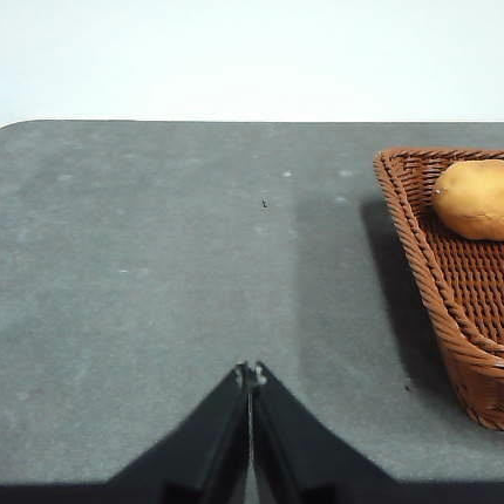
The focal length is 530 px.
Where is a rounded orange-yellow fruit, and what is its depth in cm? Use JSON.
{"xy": [490, 201], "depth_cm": 38.4}
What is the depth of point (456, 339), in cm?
24.9
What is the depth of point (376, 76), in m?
0.71
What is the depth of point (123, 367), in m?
0.31
